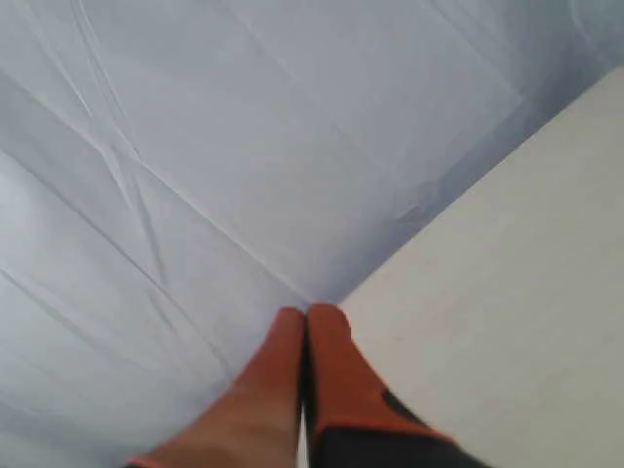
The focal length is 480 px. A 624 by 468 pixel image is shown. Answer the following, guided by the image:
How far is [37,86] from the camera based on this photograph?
616 millimetres

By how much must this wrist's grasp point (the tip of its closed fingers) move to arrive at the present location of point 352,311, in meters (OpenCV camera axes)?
(0.058, 0.108, 0.574)

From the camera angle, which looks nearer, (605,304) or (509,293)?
(605,304)

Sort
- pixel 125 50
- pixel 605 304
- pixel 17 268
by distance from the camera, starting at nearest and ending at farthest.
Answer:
pixel 605 304
pixel 125 50
pixel 17 268

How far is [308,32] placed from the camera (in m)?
0.608

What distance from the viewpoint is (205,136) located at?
0.654 meters

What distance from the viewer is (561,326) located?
375mm

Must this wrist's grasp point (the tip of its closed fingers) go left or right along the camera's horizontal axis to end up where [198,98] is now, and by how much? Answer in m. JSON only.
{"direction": "left", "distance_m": 0.149}

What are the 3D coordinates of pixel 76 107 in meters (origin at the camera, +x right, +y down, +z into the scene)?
(-0.304, -0.137, 0.630)

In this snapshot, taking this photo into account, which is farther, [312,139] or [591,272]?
[312,139]

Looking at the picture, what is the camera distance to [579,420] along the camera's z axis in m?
0.310

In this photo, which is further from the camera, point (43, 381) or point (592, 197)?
point (43, 381)

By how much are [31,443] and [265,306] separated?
492mm

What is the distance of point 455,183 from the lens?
69.3cm

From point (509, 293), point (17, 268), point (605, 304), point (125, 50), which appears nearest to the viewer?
point (605, 304)

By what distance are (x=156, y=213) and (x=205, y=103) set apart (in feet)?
0.578

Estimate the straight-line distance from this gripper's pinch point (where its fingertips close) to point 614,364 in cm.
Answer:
28.6

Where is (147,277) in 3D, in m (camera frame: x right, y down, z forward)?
(-0.248, 0.097, 0.732)

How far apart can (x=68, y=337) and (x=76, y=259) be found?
14.0 cm

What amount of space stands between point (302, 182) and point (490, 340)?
0.349 meters

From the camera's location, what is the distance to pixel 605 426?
29.3 centimetres

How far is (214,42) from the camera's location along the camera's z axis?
1.988 feet

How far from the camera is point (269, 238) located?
0.719m

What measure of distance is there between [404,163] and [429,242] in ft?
0.385

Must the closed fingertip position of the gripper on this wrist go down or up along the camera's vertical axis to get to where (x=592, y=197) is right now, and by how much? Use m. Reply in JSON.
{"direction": "up", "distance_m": 0.049}

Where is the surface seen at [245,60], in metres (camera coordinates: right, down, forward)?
(-0.084, -0.195, 0.618)
